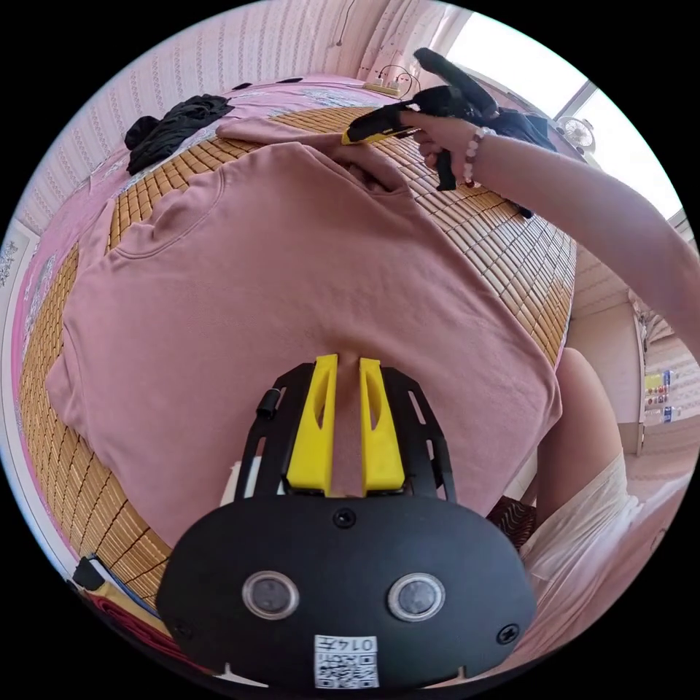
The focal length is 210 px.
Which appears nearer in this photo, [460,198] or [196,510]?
[196,510]

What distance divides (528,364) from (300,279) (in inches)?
12.41

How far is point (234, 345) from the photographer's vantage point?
0.568 feet

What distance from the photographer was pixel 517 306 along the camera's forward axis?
264mm

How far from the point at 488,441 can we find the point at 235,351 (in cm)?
28.4

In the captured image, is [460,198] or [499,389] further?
[460,198]

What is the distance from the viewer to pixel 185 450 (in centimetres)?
14.5

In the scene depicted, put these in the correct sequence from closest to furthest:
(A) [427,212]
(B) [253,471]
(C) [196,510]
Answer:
(B) [253,471], (C) [196,510], (A) [427,212]

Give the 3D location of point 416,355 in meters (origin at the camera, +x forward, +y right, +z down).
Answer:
(0.196, 0.063, -0.001)

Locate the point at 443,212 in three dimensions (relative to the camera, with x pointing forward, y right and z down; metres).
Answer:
(0.280, 0.155, -0.246)

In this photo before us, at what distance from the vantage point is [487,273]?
0.26 meters

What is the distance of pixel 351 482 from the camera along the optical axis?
0.16 meters

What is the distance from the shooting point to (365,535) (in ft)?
0.14

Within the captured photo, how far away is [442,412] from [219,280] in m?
0.27

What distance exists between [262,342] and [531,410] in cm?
34.8

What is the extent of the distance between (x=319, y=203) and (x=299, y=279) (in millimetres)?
124

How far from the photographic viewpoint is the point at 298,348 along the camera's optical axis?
178 millimetres

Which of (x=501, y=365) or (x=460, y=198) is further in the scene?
(x=460, y=198)

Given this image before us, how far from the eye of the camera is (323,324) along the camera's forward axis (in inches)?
7.35

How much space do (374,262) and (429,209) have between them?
184 millimetres

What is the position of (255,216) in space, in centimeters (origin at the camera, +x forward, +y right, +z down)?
(20.2, -11.9, -17.2)

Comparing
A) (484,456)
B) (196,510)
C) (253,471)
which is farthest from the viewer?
(484,456)

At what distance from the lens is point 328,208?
0.723ft
